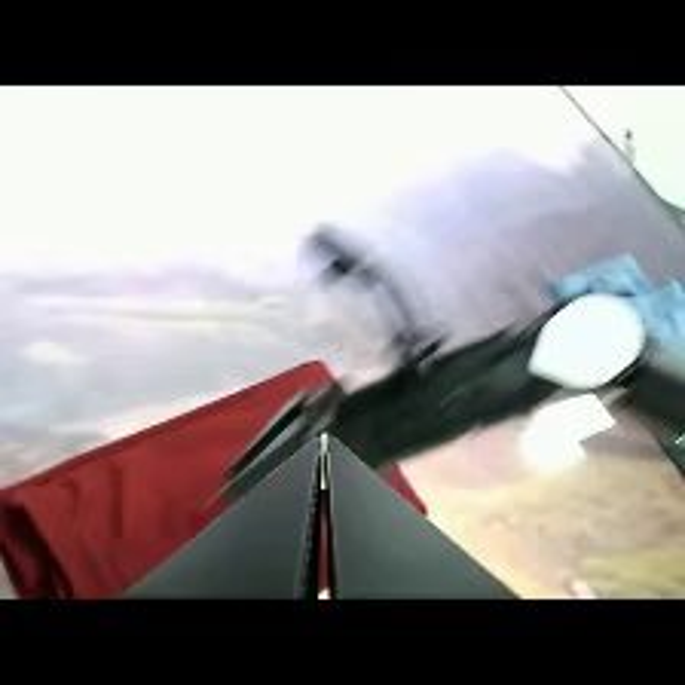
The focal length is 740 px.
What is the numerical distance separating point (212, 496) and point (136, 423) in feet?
0.303

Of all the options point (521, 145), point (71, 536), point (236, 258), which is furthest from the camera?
point (521, 145)

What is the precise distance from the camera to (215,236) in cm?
77.8

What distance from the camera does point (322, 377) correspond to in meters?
0.719

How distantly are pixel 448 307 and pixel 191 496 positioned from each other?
376 mm

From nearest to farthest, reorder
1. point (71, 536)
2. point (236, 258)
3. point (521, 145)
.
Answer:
1. point (71, 536)
2. point (236, 258)
3. point (521, 145)

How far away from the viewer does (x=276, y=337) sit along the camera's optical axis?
2.397 feet

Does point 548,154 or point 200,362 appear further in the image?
point 548,154

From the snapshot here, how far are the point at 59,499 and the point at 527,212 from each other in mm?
698

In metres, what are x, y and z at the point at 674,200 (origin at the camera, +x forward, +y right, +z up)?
(1.108, 0.536, 0.233)

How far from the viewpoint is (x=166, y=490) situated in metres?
0.609

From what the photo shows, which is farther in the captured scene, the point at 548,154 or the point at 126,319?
the point at 548,154

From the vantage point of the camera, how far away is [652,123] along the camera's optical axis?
119.4 centimetres

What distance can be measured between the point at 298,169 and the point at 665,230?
0.554 metres

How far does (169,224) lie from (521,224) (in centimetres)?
46.3

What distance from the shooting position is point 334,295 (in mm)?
786

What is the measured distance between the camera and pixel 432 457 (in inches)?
28.13

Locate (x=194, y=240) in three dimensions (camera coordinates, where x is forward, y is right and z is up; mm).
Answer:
(765, -130, 119)

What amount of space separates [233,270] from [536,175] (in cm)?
50.5

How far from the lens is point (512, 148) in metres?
1.047

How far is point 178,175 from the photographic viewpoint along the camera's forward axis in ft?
2.658

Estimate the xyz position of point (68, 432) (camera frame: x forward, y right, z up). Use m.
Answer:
(0.611, -0.208, -0.065)

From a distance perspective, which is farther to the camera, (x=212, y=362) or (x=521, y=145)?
(x=521, y=145)
